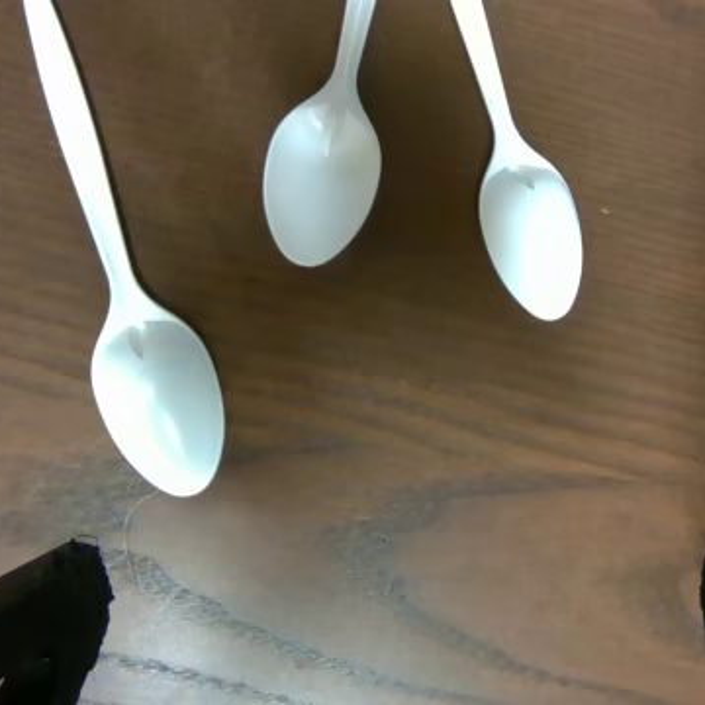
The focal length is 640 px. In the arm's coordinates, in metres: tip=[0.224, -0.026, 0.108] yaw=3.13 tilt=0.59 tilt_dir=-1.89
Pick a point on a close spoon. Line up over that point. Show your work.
Close spoon: at (151, 371)
Going straight down, the gripper lands at: (324, 490)
Error right in the image ≈ -0.055 m
Error up in the image ≈ 0.038 m
Image right, in the arm's axes = (cos(yaw), sin(yaw)) = (cos(3.13), sin(3.13)) = (-1.000, 0.012)
Image up, in the arm's axes = (-sin(yaw), cos(yaw)) = (-0.012, -1.000)
Move = error right · image right + error up · image up = -0.055 · (-1.000, 0.012) + 0.038 · (-0.012, -1.000) = (0.055, -0.039) m
Goal = tip + move = (0.224, -0.026) + (0.055, -0.039) = (0.279, -0.065) m
Distance to move = √(0.055² + (-0.039)²) = 0.067 m
Lined up to begin with (within 0.02 m)? 0.067 ≥ 0.02, so no
